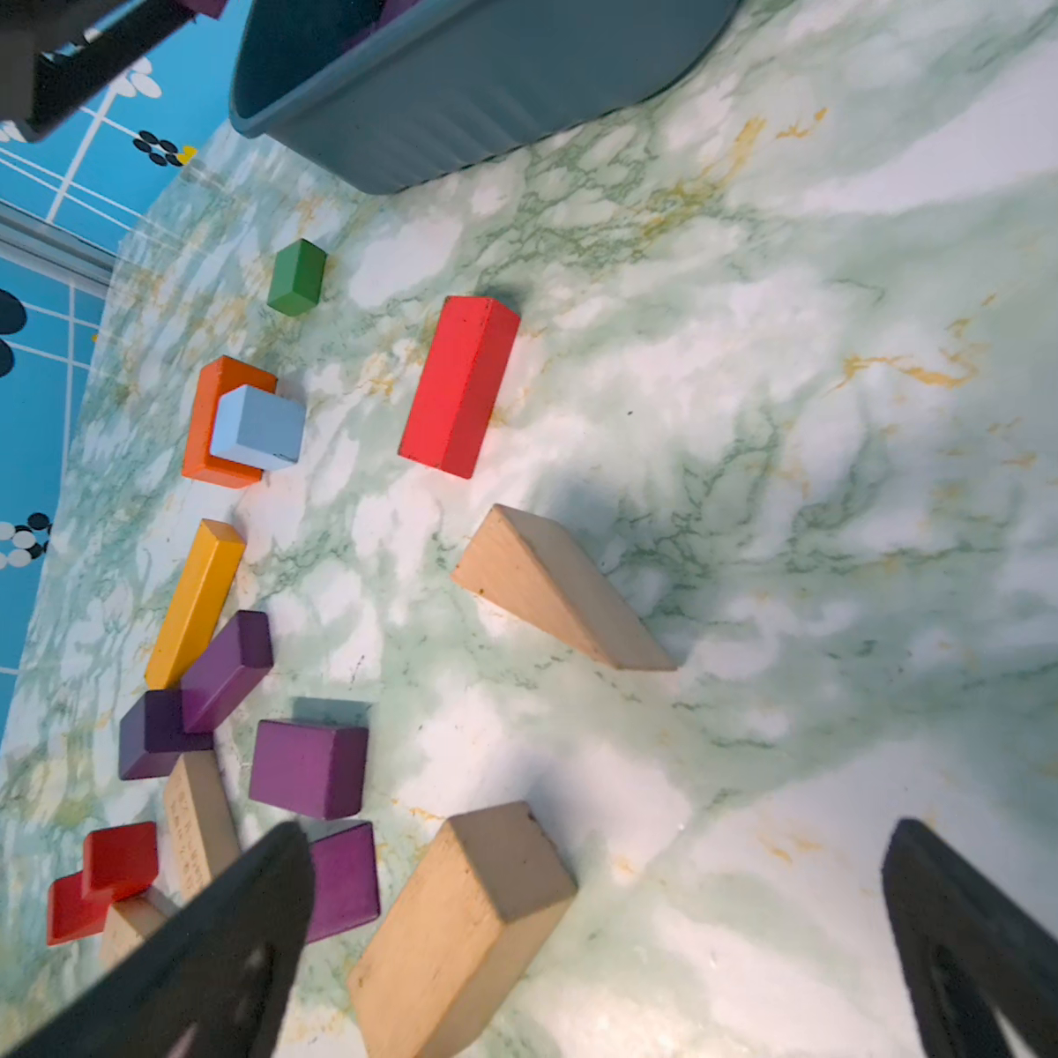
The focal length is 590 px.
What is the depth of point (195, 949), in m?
0.072
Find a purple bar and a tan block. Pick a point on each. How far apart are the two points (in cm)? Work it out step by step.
Purple bar: at (234, 663), depth ~ 26.7 cm
Tan block: at (487, 897), depth ~ 13.8 cm
Difference across the image ~ 13.7 cm
Depth difference = 26.7 - 13.8 = 12.9 cm
Distance = sqrt(difference across the image**2 + depth difference**2) = sqrt(13.7**2 + 12.9**2) = 18.8 cm
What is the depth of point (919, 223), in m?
0.141
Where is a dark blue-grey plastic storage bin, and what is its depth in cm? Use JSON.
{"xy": [469, 78], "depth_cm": 19.7}
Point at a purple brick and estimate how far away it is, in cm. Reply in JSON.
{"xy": [310, 762], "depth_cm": 21.5}
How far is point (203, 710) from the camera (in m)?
0.278
